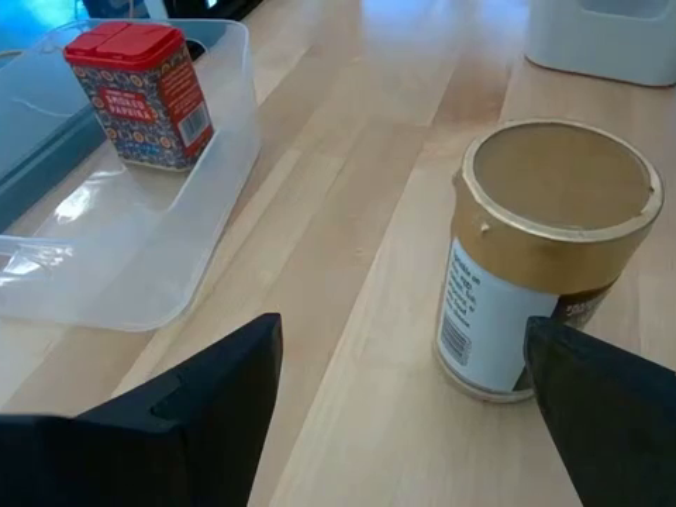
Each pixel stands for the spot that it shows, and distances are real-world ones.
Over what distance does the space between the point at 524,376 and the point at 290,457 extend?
0.340 feet

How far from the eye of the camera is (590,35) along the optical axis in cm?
34.1

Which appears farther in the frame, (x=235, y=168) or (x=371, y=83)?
(x=371, y=83)

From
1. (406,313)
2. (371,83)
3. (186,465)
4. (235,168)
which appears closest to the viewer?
(186,465)

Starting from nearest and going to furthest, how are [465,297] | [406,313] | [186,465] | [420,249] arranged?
[186,465], [465,297], [406,313], [420,249]

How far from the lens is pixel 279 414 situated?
0.207m

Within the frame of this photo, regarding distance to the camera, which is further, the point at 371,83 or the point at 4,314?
the point at 371,83

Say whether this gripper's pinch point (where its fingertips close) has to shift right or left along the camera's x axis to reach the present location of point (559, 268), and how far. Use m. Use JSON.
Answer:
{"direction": "right", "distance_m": 0.050}

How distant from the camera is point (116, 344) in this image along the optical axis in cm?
23.9

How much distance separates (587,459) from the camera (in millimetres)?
79

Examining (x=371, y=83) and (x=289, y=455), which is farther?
(x=371, y=83)

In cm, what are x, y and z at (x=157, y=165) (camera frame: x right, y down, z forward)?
(-12.8, -6.2, 32.7)

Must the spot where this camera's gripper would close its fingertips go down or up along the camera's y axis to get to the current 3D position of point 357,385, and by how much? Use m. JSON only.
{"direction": "down", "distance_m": 0.042}

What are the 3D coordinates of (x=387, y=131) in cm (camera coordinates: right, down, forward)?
(3.7, -9.1, 34.0)

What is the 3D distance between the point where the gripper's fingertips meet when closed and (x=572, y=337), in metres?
0.039

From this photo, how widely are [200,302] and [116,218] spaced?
9.8cm

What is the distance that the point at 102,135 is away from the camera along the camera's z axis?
0.353 meters

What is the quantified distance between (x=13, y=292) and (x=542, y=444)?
25.7cm

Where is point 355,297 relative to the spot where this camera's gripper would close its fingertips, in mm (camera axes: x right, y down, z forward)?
(-4, 4, 137)

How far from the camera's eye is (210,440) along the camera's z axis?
6.8 centimetres

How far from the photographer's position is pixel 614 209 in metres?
0.129

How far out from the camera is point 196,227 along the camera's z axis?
0.824 ft

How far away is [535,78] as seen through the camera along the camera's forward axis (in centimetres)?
37.1

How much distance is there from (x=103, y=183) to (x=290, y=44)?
0.752 ft

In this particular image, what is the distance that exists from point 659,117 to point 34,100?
0.439m

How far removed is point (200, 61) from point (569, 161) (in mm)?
271

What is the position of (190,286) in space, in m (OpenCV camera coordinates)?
(-0.081, 0.018, 0.255)
